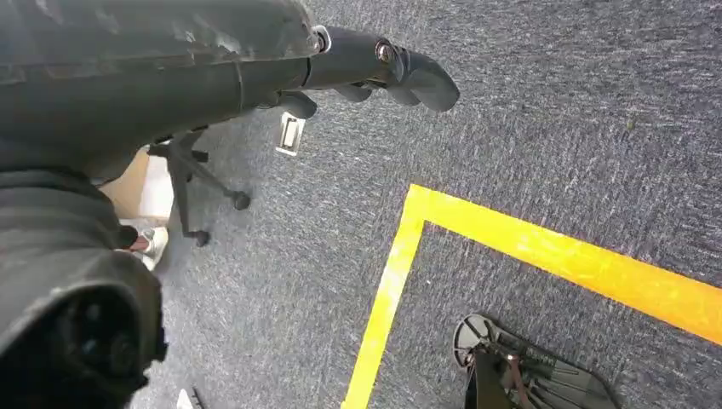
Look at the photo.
Looking at this photo, is the spot at (492, 30) farther from the camera than the spot at (196, 290)?
A) Yes
B) No
=> B
Say which is more distant from the camera: the spot at (358, 164) or the spot at (260, 348).
A) the spot at (358, 164)
B) the spot at (260, 348)
=> B
depth from camera for the spot at (412, 283)
A) 0.81 meters
B) 1.51 meters
C) 2.82 meters
=> A
Estimate how far from the lens the spot at (227, 320) is.
A) 4.53 meters
B) 2.57 meters
C) 1.46 meters
=> C
distance from camera to the spot at (258, 297)?
A) 0.84 meters
B) 0.55 meters
C) 0.36 meters
D) 1.29 meters
=> D
How far is the spot at (492, 30) located from the spot at (227, 320)?
A) 0.19 meters
B) 1.34 meters
C) 0.36 meters
D) 0.70 meters
=> B
